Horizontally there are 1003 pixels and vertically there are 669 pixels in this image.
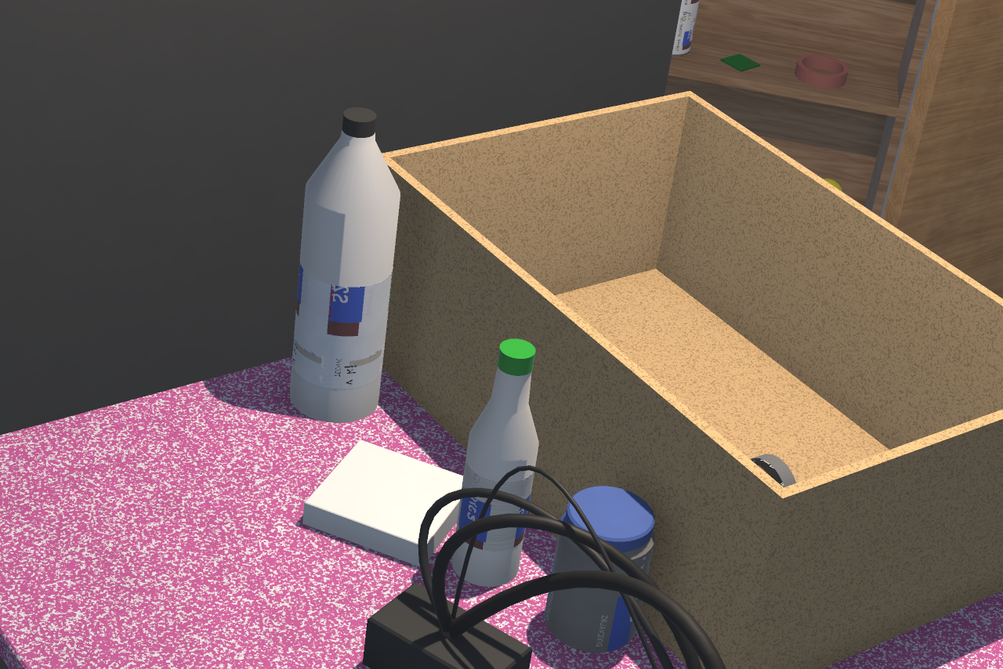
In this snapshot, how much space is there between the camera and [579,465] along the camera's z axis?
170.2 centimetres

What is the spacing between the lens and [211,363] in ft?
7.58

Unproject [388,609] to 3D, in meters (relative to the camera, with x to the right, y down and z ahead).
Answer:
(-0.092, 0.224, 1.572)

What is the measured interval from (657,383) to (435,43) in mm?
795

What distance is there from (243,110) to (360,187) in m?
0.45

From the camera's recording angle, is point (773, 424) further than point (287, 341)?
No

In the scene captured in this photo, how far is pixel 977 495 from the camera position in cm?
165.5

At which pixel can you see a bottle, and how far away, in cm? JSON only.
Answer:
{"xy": [345, 276], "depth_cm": 178.1}

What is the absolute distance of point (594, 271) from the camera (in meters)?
2.13

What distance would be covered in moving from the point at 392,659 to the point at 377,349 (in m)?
0.38

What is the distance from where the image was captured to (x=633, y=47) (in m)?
2.46

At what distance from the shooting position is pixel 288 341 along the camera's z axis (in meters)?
2.37

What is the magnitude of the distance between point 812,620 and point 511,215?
600 millimetres

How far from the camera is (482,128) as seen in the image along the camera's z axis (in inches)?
93.53

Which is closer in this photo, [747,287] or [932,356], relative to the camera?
[932,356]

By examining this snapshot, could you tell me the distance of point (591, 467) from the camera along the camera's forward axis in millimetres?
1687

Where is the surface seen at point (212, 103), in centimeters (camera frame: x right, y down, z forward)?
(-31.7, -25.4, 211.7)
